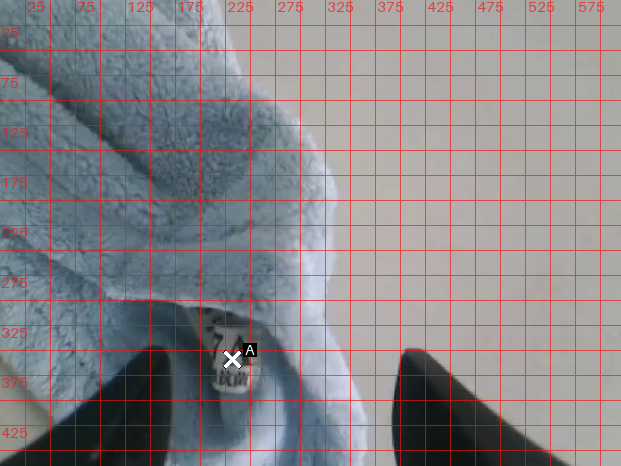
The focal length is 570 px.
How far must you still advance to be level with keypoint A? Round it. 5 centimetres.
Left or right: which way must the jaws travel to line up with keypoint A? Left.
